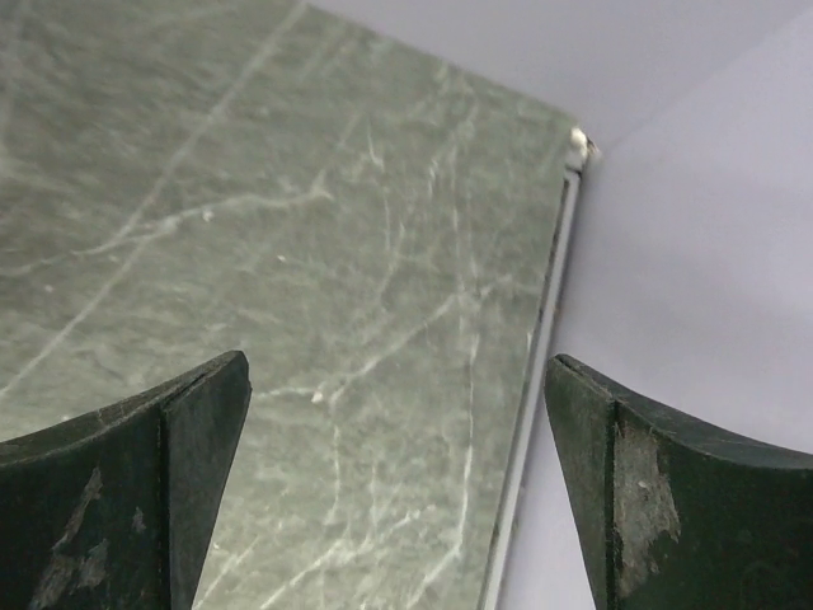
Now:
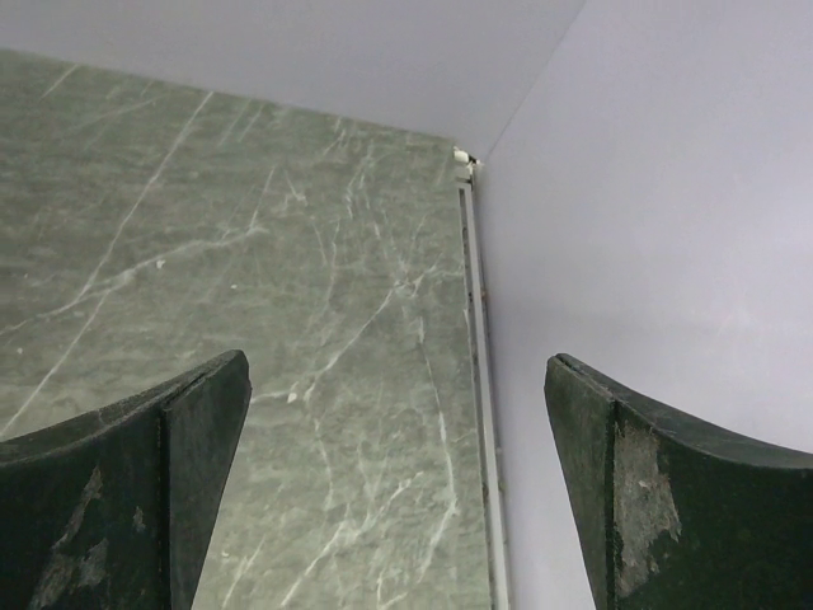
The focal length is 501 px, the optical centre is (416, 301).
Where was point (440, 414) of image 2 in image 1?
[469, 449]
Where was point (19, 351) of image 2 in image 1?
[48, 289]
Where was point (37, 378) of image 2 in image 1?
[62, 322]
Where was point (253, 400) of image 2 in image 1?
[275, 393]
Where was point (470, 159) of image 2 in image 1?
[588, 143]
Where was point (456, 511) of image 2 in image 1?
[458, 554]
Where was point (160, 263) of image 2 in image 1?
[208, 215]
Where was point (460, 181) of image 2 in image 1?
[568, 170]
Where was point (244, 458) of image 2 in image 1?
[254, 452]
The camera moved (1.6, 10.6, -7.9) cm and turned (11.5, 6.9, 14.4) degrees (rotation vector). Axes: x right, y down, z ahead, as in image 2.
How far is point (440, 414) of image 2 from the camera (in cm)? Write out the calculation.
Same point in image 1: (469, 449)
Lens distortion: small
With the camera's turn undone = (469, 449) rotated by (-11.5, -6.9, -14.4) degrees = (462, 552)
Parallax in y = 552 - 414 = 138 px
Pixels from centre = 552 - 301 = 251 px
Depth = (focal length · move down - pixels from centre · move ahead) / parallax = (501 · 10.6 - 251 · (-7.9)) / 138 = (5310.6 - (-1982.9)) / 138 = 7293.5 / 138 = 52.9 cm
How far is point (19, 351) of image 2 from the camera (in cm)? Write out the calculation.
Same point in image 1: (48, 289)
Lens distortion: small
With the camera's turn undone = (48, 289) rotated by (-11.5, -6.9, -14.4) degrees = (-47, 509)
Parallax in y = 509 - 351 = 158 px
Pixels from centre = 509 - 301 = 208 px
Depth = (focal length · move down - pixels from centre · move ahead) / parallax = (501 · 10.6 - 208 · (-7.9)) / 158 = (5310.6 - (-1643.2)) / 158 = 6953.8 / 158 = 44.0 cm
